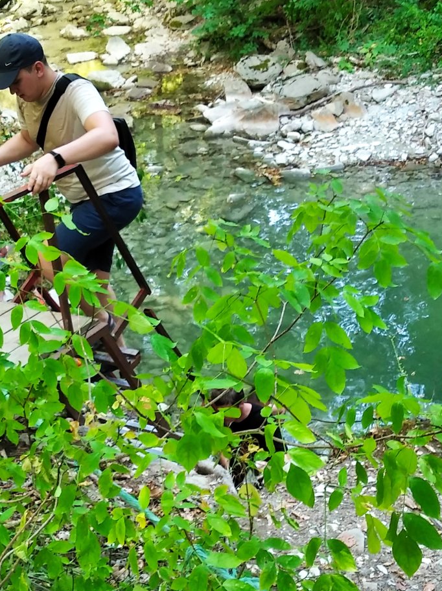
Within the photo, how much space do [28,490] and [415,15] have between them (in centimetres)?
1301

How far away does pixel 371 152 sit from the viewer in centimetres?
1199

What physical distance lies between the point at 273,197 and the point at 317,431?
18.4 feet

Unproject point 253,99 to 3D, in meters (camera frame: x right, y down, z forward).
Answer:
(0.58, -3.56, 13.92)

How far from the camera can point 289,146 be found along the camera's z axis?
41.2 ft

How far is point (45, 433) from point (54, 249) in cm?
67

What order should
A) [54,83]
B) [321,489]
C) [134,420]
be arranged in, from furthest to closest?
[321,489], [54,83], [134,420]

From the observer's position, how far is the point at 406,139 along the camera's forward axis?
39.4 feet

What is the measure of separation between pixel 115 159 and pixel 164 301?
14.1 ft

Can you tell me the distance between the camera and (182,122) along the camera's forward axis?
14116 mm

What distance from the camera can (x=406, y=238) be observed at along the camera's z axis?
218 centimetres

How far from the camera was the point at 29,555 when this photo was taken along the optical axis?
7.73 ft

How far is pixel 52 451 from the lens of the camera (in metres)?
2.38

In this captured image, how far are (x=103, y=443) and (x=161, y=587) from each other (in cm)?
77

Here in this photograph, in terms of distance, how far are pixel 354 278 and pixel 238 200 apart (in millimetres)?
2641

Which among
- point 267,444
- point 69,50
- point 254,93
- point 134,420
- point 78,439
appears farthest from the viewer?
point 69,50

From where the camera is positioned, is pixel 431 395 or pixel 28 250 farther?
pixel 431 395

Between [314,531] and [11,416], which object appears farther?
[314,531]

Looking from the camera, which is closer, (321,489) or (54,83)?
(54,83)

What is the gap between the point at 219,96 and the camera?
14808 millimetres

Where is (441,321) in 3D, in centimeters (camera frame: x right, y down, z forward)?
(235, 29, 811)

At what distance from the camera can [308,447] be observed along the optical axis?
2.36 meters

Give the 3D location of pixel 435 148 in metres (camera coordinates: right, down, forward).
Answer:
(3.26, -2.22, 11.70)
